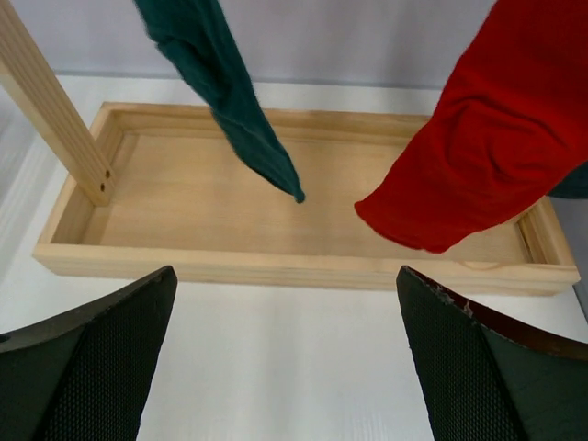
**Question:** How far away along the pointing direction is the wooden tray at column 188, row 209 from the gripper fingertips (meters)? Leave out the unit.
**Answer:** 0.227

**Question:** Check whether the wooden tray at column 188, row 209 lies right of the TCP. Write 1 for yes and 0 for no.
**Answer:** 0

